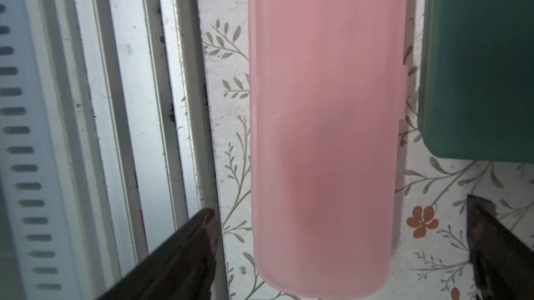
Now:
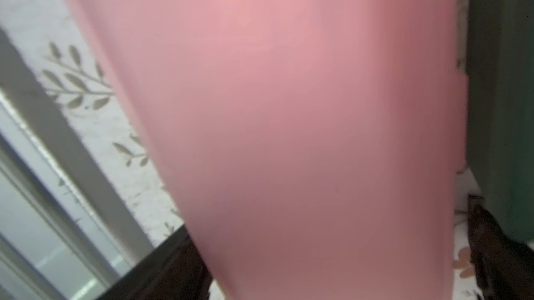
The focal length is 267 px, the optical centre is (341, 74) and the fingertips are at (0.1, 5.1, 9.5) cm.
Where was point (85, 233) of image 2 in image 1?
[178, 139]
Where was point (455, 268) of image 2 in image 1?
[408, 224]
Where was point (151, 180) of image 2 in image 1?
[234, 108]
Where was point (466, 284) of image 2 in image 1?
[419, 244]
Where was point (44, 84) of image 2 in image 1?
[203, 39]
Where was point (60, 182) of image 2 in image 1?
[183, 98]
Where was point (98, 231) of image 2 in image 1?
[187, 139]
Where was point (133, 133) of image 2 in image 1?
[237, 75]
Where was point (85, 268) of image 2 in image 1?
[164, 168]
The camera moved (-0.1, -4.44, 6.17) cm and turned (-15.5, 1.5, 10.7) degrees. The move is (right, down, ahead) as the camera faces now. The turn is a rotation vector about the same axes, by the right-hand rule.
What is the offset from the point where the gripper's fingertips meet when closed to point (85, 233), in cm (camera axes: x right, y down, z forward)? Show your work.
In image 1: (178, 139)
Lens distortion: small
Without the rotation = (178, 139) rotated by (15.5, -1.5, -10.7) degrees = (183, 95)
Disparity in y = 95 - 233 = -138 px
Pixels from centre = 95 - 74 = 21 px
Depth = (focal length · move down - pixels from centre · move ahead) / disparity = (267 · (-4.44) - 21 · 6.17) / (-138) = (-1185.48 - 129.57) / (-138) = -1315.05 / (-138) = 9.5 cm
Right of the camera ≈ -9.1 cm
Down from the camera ≈ 5.4 cm
Offset = (right, down, depth) - fingertips = (-9.1, 5.4, 9.5) - (0.1, 5.1, 9.5) = (-9.2, 0.3, 0.0) cm
Between the fingers? no
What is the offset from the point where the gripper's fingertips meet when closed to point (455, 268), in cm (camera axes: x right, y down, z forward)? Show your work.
In image 1: (408, 224)
Lens distortion: small
Without the rotation = (408, 224) rotated by (15.5, -1.5, -10.7) degrees = (412, 127)
Disparity in y = 127 - 268 = -141 px
Pixels from centre = 127 - 74 = 53 px
Depth = (focal length · move down - pixels from centre · move ahead) / disparity = (267 · (-4.44) - 53 · 6.17) / (-141) = (-1185.48 - 327.01) / (-141) = -1512.49 / (-141) = 10.7 cm
Right of the camera ≈ 4.6 cm
Down from the camera ≈ 7.2 cm
Offset = (right, down, depth) - fingertips = (4.6, 7.2, 10.7) - (0.1, 5.1, 9.5) = (4.5, 2.1, 1.2) cm
Between the fingers? no
